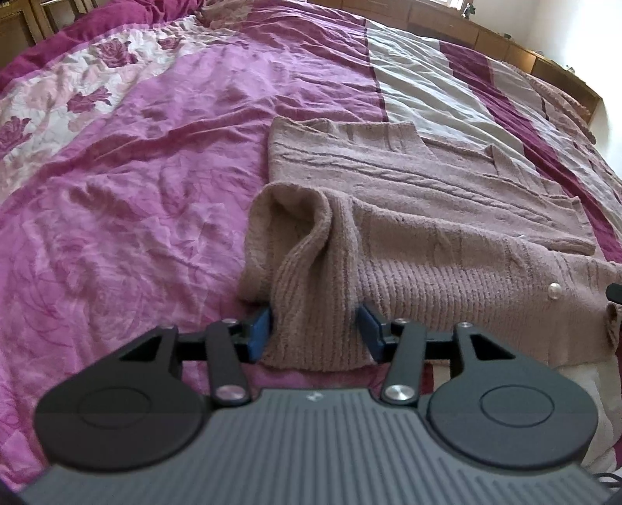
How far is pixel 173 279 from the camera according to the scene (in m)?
0.165

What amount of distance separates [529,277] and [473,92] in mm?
675

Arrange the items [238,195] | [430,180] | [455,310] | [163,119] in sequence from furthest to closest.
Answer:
[163,119]
[430,180]
[238,195]
[455,310]

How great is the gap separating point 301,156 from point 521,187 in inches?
10.88

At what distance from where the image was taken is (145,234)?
0.185 meters

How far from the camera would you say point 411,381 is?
0.063 m

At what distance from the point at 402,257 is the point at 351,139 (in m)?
0.204

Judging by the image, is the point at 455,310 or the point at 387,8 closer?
the point at 455,310

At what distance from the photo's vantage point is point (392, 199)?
243 millimetres

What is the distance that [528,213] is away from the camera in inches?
10.49

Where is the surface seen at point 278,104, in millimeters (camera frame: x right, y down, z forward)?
(-50, -182, 360)

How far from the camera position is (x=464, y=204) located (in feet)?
0.835

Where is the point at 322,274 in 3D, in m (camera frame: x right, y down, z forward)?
(0.004, 0.018, 0.143)

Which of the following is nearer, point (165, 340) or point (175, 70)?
point (165, 340)

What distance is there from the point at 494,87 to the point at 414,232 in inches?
36.10

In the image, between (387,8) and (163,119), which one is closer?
(163,119)

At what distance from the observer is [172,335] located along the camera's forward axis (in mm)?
84

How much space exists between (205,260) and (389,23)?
234.8 centimetres

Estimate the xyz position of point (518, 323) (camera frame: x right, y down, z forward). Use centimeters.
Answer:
(13.1, 5.5, 14.8)

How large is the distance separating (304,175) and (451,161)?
0.679 feet

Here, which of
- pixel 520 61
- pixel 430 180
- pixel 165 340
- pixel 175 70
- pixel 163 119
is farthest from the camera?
pixel 520 61

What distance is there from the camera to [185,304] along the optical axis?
0.155m

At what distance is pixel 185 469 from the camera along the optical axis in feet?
0.114
